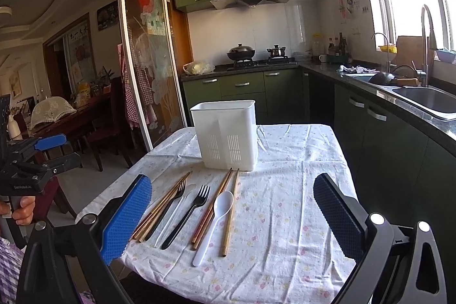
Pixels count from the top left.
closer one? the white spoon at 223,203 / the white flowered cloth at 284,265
the white flowered cloth

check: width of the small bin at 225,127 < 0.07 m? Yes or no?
no

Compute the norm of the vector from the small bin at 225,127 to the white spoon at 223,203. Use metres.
0.164 m

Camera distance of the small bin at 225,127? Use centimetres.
43.9 cm

